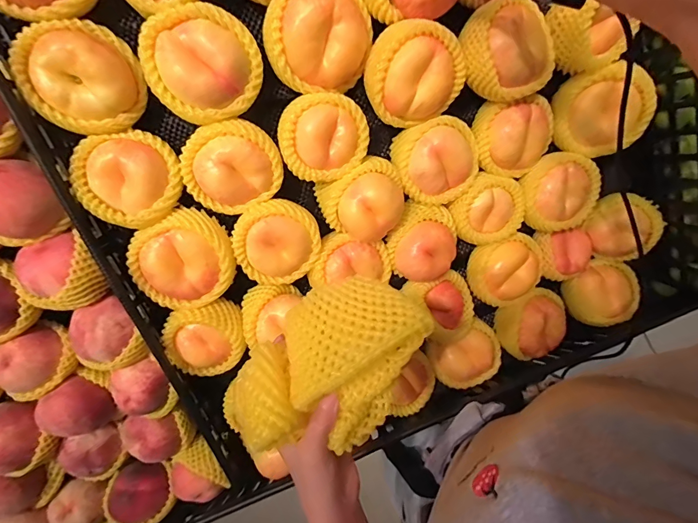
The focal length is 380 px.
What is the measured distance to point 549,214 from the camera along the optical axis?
1.648 feet

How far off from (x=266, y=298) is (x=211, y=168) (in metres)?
0.166

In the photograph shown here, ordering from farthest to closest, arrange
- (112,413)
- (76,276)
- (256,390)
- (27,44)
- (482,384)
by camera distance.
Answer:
(482,384), (112,413), (76,276), (27,44), (256,390)

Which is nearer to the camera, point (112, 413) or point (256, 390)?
point (256, 390)

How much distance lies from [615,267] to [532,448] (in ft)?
1.533

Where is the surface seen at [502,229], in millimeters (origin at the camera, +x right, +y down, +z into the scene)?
(204, -42, 502)

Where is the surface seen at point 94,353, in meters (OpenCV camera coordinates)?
(-0.288, 0.104, 0.429)

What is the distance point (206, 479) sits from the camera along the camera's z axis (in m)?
0.522

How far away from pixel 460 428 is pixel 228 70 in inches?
19.34

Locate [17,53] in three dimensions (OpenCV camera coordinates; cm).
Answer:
(-30.4, -19.1, 34.6)

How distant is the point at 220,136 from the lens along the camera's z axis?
392 mm

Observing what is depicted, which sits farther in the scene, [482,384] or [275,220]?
[482,384]

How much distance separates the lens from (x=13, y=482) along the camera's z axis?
0.484 m

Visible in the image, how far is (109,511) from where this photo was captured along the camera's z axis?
20.64 inches

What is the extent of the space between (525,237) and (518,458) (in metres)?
0.358

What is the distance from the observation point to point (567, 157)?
1.600ft

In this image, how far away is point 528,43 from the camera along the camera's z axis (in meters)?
0.418

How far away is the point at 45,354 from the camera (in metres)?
0.445

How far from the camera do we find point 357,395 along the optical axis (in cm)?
28.1

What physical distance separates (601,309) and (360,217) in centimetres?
40.4

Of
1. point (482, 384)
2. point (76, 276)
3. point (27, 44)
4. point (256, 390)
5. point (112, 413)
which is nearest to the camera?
point (256, 390)

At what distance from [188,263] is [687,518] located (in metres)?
0.435
